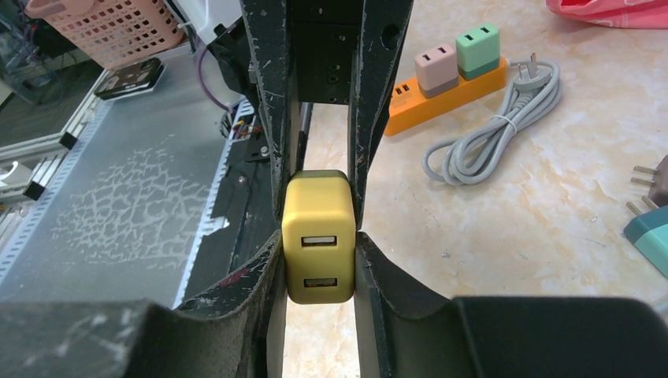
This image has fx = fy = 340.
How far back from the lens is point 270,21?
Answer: About 132 millimetres from the camera.
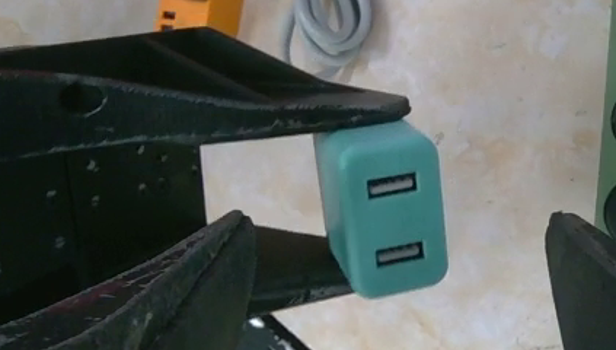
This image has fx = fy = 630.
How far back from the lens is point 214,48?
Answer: About 202 millimetres from the camera.
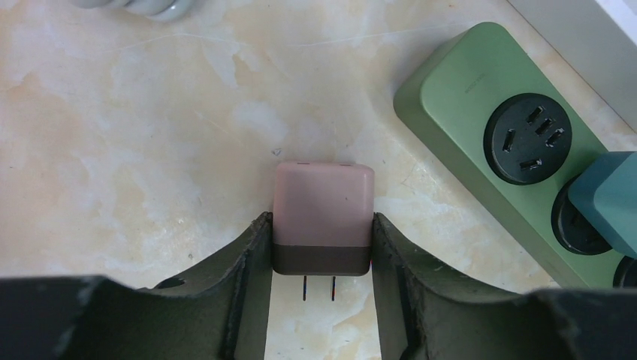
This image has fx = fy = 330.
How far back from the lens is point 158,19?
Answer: About 136 millimetres from the camera.
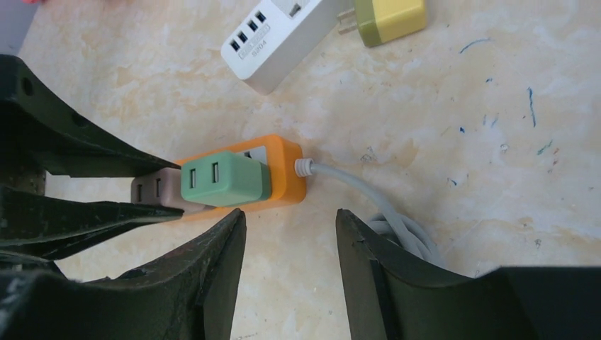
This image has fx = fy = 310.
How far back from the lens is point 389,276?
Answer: About 72 millimetres from the camera.
